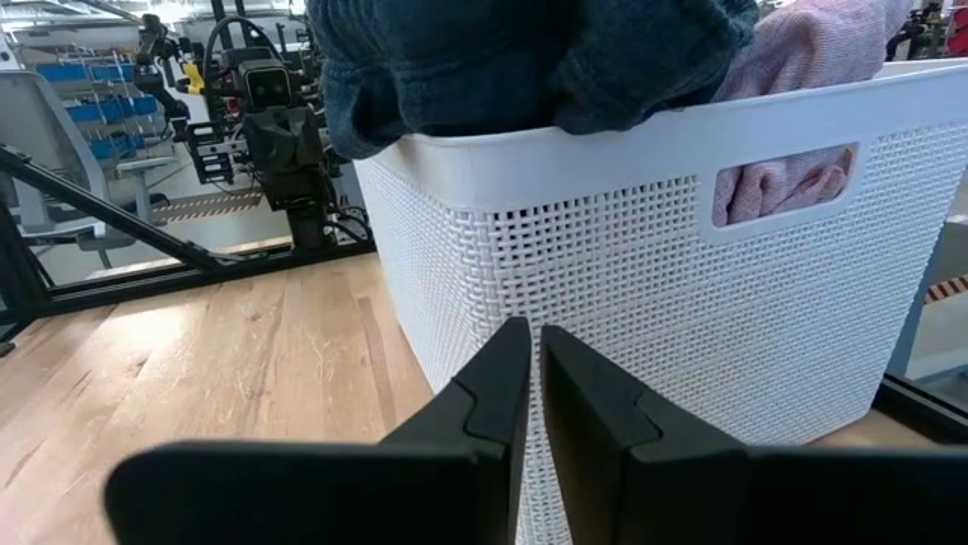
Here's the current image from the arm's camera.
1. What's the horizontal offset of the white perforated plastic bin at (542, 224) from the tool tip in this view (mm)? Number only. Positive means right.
10
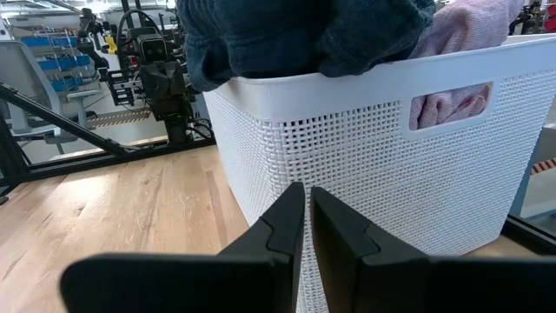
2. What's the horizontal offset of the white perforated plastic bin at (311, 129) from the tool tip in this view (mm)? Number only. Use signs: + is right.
10
